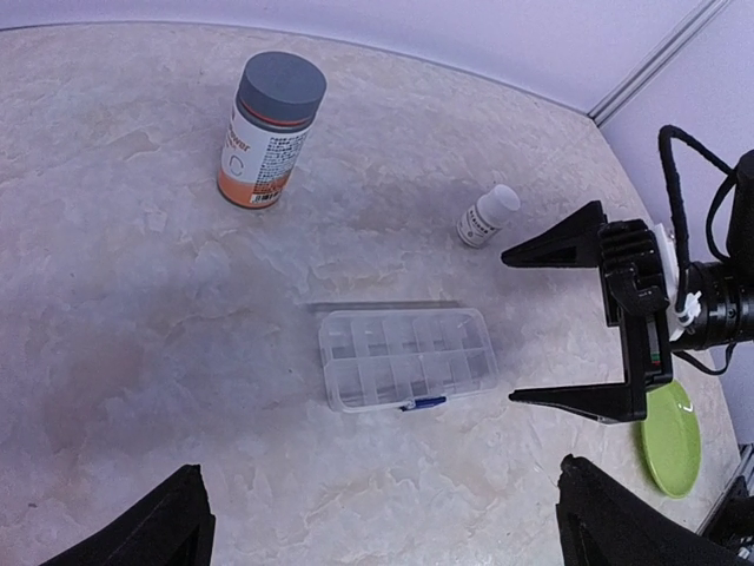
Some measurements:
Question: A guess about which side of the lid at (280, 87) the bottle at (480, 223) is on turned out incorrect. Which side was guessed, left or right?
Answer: left

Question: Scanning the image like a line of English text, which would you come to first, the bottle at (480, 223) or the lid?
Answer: the lid

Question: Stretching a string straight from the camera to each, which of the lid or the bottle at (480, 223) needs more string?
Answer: the bottle

